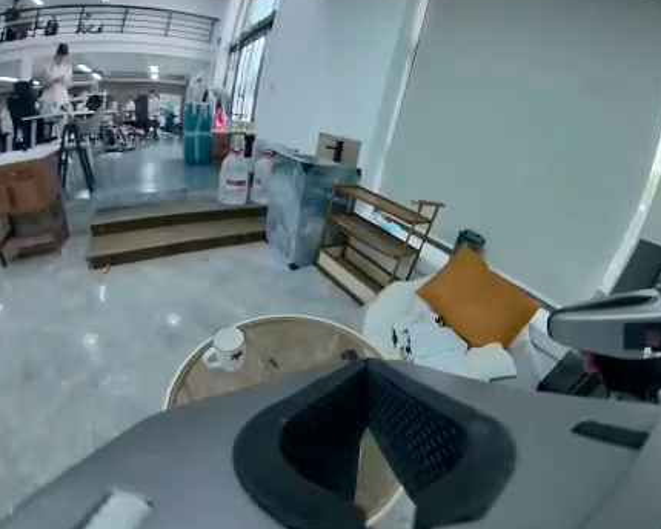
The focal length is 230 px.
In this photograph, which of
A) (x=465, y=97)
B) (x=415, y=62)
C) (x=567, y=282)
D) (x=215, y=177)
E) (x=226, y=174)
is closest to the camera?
(x=567, y=282)

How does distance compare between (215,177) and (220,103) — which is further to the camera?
(220,103)

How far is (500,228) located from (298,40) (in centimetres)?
285.1

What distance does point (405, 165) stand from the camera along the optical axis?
164.9 cm

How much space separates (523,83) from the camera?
0.85 metres

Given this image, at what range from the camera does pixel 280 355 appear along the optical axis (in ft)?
2.55

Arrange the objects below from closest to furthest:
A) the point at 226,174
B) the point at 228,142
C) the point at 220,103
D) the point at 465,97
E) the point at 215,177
the point at 465,97
the point at 226,174
the point at 215,177
the point at 228,142
the point at 220,103

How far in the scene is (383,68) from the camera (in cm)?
134.7

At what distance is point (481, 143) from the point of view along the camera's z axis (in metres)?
1.17

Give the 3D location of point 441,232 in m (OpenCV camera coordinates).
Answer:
(0.809, -0.225, 1.555)

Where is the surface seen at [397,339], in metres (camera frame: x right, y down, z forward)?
(0.310, 0.358, 1.047)

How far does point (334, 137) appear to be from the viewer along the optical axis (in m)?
1.81

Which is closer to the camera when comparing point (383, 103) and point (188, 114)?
point (383, 103)

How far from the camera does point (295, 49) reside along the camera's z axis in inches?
80.71

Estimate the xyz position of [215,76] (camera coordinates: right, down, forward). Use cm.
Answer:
(-291.7, -445.5, 439.2)

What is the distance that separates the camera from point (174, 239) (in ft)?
5.46

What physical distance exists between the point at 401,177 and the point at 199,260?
5.538ft

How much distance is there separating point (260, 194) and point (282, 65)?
1.74m

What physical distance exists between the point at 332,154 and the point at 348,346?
1563 millimetres

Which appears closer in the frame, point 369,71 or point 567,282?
point 567,282

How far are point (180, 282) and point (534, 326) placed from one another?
2145 millimetres

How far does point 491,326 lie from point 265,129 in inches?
130.78

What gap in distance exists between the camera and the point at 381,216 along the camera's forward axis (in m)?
1.95
